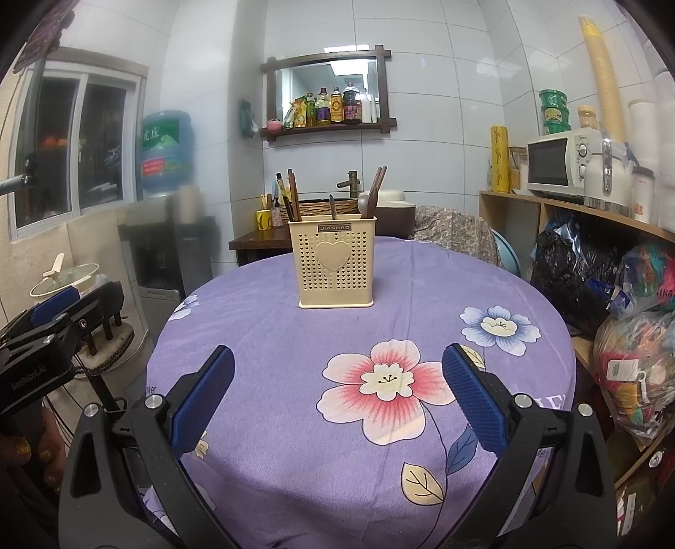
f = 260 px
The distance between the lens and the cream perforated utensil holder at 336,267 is 43 cm.
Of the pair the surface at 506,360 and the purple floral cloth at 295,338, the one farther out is the purple floral cloth at 295,338.
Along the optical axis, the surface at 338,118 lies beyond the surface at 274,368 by 91 cm.
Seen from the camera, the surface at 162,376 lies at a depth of 27 cm.
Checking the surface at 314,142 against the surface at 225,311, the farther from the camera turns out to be the surface at 314,142.
